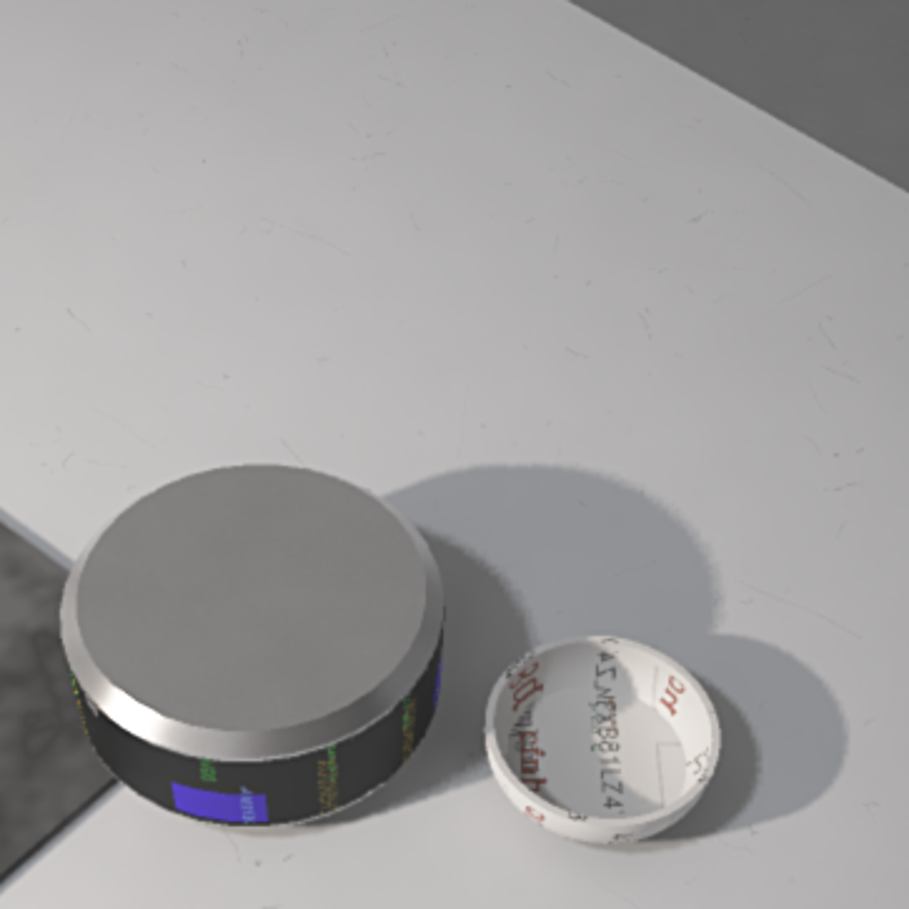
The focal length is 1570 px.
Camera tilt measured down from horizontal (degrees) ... 45
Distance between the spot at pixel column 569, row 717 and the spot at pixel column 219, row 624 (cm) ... 9
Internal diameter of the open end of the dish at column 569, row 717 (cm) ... 5
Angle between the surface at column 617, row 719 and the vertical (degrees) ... 90
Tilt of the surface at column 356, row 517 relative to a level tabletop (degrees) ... 0
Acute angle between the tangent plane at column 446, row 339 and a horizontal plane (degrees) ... 0
